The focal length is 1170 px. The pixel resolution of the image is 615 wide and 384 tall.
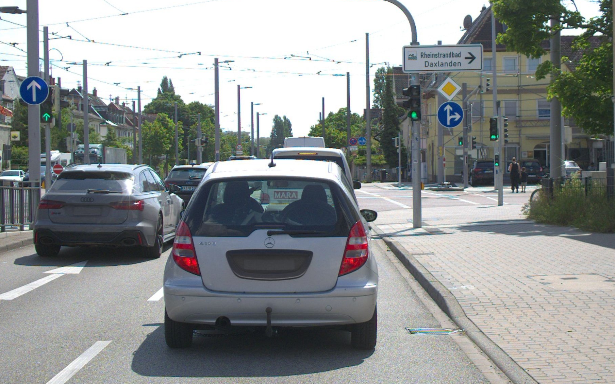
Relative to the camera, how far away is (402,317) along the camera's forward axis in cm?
1188

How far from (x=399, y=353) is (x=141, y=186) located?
28.9 ft

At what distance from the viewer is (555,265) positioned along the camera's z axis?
15694 mm

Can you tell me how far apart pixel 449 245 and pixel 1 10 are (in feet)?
35.4

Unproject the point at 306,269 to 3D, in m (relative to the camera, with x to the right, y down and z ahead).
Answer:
(-0.01, 0.60, 9.02)

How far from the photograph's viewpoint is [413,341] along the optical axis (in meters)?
10.2

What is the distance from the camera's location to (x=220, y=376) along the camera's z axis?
8.57 m

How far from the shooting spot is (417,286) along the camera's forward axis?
14.7m

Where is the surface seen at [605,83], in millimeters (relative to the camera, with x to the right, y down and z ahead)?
(7037, -2556, 27542)

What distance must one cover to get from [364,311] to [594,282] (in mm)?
5622

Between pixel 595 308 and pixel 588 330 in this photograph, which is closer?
pixel 588 330

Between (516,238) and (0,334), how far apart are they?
12.3 m

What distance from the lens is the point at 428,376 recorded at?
28.2 feet

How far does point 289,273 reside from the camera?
29.5 ft

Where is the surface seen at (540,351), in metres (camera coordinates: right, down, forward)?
(1.89, 1.29, 9.47)

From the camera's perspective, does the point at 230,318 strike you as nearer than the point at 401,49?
Yes

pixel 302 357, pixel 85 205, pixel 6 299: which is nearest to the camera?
pixel 302 357

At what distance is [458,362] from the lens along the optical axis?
9154mm

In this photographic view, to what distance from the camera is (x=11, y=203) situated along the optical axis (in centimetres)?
2128

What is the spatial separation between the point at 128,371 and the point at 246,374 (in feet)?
3.01

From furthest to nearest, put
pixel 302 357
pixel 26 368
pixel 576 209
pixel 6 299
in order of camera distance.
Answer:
pixel 576 209 → pixel 6 299 → pixel 302 357 → pixel 26 368

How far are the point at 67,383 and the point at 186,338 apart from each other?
129cm

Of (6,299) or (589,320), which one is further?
(6,299)
